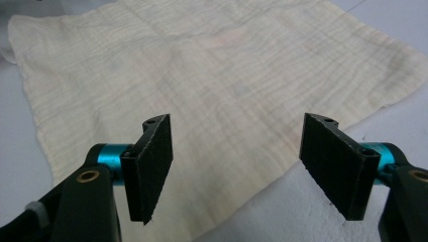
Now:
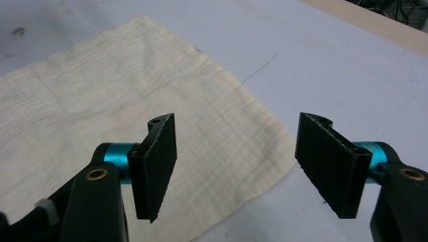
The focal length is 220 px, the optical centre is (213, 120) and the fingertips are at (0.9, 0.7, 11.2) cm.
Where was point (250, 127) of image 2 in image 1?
[366, 47]
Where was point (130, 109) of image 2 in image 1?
[231, 32]
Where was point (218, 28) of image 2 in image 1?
out of view
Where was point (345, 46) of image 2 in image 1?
out of view
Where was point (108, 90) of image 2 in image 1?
[202, 18]
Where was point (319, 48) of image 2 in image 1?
out of view
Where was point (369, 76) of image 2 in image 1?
out of view
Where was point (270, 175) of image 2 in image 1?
[404, 85]
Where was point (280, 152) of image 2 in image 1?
[416, 62]
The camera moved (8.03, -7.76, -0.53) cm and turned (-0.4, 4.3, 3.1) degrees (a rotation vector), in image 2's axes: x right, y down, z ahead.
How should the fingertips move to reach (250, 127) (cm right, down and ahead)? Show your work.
In image 1: (366, 47)
Lens distortion: small
Corrected for the turn = (366, 47) rotated by (0.4, -4.3, -3.1) degrees = (339, 41)
Disparity in x = 339 - 250 = 89 px
Pixels from centre = 339 - 213 = 126 px
Depth = (focal length × move right - pixels from centre × move ahead) / disparity = (220 × 8.03 - 126 × (-0.53)) / 89 = (1766.6 - (-66.78)) / 89 = 1833.38 / 89 = 20.6 cm
Right of the camera = (x - centre x) × depth / focal length = (250 - 213) × 20.6 / 220 = 3.5 cm
Down from the camera = (y - centre y) × depth / focal length = (127 - 120) × 20.6 / 220 = 0.7 cm
Offset = (right, down, depth) - fingertips = (3.5, 0.7, 20.6) - (0.9, 0.7, 11.2) = (2.6, 0.0, 9.4) cm
Between the fingers? no
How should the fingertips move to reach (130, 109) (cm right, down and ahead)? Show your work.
In image 1: (231, 32)
Lens distortion: small
Corrected for the turn = (231, 32) rotated by (0.4, -4.3, -3.1) degrees = (210, 30)
Disparity in x = 210 - 130 = 80 px
Pixels from centre = 210 - 213 = -3 px
Depth = (focal length × move right - pixels from centre × move ahead) / disparity = (220 × 8.03 - (-3) × (-0.53)) / 80 = (1766.6 - 1.59) / 80 = 1765.01 / 80 = 22.1 cm
Right of the camera = (x - centre x) × depth / focal length = (130 - 213) × 22.1 / 220 = -8.3 cm
Down from the camera = (y - centre y) × depth / focal length = (109 - 120) × 22.1 / 220 = -1.1 cm
Offset = (right, down, depth) - fingertips = (-8.3, -1.1, 22.1) - (0.9, 0.7, 11.2) = (-9.2, -1.8, 10.9) cm
Between the fingers? no
